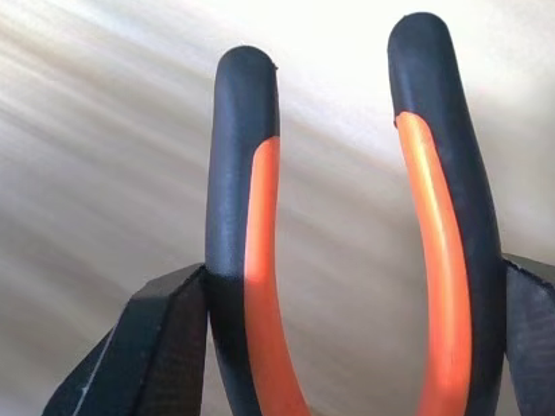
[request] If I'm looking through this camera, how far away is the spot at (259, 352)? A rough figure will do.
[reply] Roughly 9 centimeters.
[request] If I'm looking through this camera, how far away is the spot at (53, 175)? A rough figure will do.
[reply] Roughly 19 centimeters.
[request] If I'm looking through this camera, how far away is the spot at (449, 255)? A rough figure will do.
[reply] Roughly 9 centimeters.
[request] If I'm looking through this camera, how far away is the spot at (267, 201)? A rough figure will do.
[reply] Roughly 10 centimeters.
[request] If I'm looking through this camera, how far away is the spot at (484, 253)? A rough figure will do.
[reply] Roughly 9 centimeters.
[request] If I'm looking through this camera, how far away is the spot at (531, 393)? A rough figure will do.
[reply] Roughly 8 centimeters.
